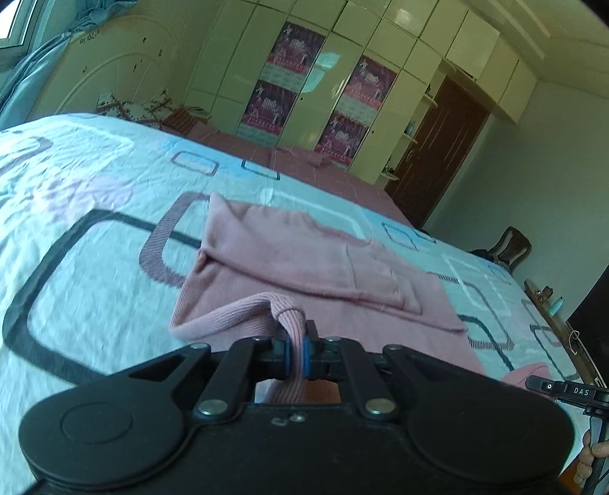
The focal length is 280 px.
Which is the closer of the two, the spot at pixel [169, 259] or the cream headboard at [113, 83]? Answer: Looks like the spot at pixel [169, 259].
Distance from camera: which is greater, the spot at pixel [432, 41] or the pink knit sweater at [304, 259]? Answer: The more distant is the spot at pixel [432, 41].
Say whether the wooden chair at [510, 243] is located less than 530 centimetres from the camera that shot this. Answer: yes
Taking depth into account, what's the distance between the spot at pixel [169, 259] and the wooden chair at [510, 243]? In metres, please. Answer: About 2.999 metres.
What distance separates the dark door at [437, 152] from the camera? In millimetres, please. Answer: The dark door at [437, 152] sits about 3097 millimetres away.
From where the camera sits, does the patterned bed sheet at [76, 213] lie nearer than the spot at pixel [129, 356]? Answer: no
